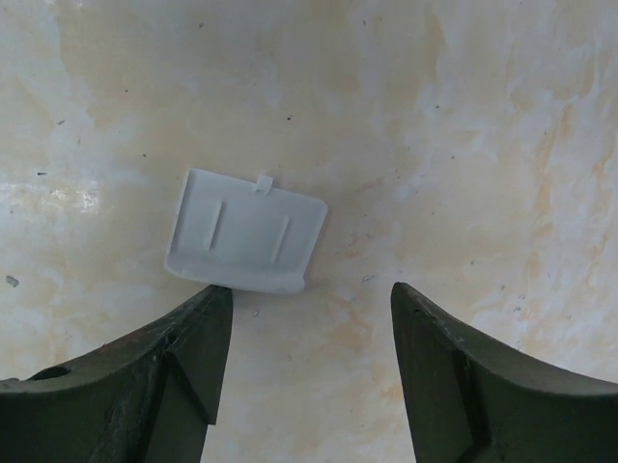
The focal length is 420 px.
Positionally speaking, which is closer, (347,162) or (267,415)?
(347,162)

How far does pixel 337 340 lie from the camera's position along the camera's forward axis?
0.582 feet

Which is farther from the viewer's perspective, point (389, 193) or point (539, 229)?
point (539, 229)

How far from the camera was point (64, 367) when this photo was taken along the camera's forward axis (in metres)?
0.08

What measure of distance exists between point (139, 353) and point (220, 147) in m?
0.07

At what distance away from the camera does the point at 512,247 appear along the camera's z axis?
0.601 ft

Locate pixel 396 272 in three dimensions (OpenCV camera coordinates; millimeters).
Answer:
(36, 17, 171)

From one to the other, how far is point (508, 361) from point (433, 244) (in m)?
0.09

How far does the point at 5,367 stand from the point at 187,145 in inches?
3.87

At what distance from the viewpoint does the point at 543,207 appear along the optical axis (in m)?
0.18

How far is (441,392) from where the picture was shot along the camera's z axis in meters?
0.09

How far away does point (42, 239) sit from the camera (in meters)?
0.13

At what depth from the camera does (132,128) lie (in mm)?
122

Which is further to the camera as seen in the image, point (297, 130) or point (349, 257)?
point (349, 257)

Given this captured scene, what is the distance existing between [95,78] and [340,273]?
104mm

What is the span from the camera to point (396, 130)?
14.4 centimetres

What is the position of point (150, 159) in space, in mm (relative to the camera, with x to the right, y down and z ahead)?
(-48, -22, 126)

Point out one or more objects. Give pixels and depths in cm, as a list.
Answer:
- grey battery cover (245,231): 14.5 cm
